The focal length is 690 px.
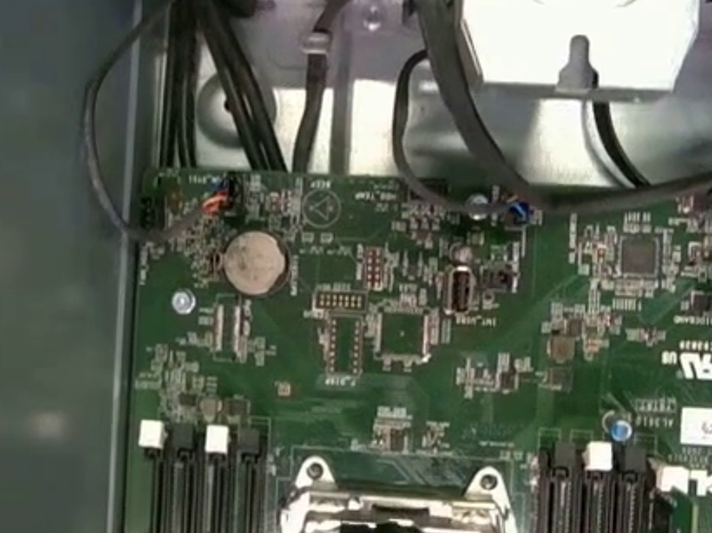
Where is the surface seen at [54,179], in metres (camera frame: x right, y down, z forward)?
(-0.077, -0.022, 0.172)

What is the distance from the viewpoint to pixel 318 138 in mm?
239

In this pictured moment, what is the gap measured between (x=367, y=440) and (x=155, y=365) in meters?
0.07

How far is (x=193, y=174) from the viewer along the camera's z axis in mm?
226

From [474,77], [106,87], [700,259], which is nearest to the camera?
[474,77]

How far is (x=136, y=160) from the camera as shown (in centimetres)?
22.2

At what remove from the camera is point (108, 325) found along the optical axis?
0.693 ft

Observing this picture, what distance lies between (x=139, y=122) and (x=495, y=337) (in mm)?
136

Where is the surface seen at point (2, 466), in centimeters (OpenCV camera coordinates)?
(-8.0, 4.5, 15.2)

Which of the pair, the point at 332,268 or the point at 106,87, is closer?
the point at 106,87

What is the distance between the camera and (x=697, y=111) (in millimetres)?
234

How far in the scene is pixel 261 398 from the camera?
22.4cm

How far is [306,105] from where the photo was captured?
9.37 inches

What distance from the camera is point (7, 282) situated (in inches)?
5.96

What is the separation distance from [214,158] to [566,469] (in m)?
0.16

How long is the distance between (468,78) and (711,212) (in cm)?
11.5

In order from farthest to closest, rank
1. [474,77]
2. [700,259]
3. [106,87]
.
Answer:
[700,259] → [106,87] → [474,77]

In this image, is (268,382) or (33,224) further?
(268,382)

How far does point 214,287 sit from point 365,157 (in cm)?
6.8

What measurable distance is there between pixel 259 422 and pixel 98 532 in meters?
0.06

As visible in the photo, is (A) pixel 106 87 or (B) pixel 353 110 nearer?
(A) pixel 106 87

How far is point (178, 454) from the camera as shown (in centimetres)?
21.2

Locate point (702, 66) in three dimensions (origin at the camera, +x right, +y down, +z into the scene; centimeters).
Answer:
(11.7, -6.8, 23.4)
